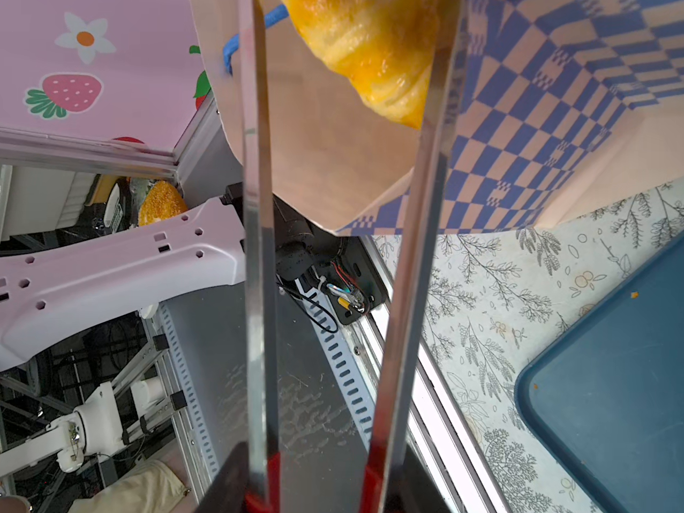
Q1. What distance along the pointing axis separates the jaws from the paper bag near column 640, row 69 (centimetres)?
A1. 10.6 centimetres.

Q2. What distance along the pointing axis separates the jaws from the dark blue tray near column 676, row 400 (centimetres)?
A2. 12.9 centimetres.

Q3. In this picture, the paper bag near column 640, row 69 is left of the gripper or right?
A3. Right.

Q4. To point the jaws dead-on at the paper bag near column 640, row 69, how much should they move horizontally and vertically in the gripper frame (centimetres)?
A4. Right: 13.5 centimetres and up: 8.9 centimetres.

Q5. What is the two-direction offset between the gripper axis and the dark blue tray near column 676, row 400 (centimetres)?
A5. Right: 25.8 centimetres and down: 10.7 centimetres.

